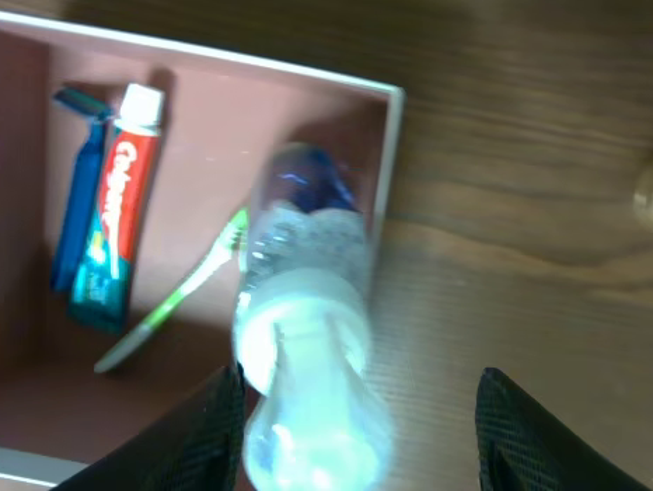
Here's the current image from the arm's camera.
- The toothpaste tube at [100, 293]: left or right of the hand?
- Left, no doubt.
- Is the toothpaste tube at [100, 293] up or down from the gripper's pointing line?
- Move the gripper down.
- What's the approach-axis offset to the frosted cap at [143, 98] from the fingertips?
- Approximately 16.7 cm.
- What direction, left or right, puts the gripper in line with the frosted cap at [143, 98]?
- Hmm, left.
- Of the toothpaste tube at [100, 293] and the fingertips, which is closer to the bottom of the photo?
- The fingertips are nearer the bottom of the photo than the toothpaste tube at [100, 293].
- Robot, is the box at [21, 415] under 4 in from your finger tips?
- nope
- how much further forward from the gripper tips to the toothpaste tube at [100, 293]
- 15.0 cm.
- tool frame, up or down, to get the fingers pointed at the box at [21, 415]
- Move the gripper down.
